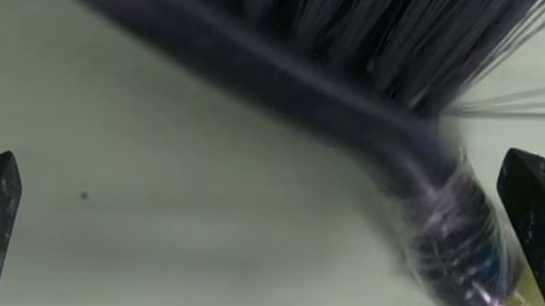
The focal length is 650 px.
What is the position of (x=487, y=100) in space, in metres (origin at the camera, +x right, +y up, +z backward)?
(0.047, 0.011, -0.150)

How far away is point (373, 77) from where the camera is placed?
0.134 metres

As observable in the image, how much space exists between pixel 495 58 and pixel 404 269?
5.2 cm

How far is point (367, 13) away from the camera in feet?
0.420

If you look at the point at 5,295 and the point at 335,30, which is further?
the point at 5,295

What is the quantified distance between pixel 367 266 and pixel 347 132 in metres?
0.039

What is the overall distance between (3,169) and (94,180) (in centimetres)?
4.1

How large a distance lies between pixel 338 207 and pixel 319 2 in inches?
1.97

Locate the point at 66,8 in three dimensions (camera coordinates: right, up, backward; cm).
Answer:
(-4.6, 3.2, -14.0)

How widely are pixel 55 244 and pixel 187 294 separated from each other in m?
0.034

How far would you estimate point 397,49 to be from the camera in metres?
0.131

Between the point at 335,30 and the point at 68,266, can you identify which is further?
the point at 68,266

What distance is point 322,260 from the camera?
6.12 inches

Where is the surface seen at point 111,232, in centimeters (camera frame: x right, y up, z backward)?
(-3.9, -1.9, -15.1)

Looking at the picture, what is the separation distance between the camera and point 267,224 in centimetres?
15.3

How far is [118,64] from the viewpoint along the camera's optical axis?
0.468 ft

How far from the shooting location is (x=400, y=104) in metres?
0.135

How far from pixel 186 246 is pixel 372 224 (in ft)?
0.146

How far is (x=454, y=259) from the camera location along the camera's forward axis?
0.141 m

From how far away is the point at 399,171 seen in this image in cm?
13.6
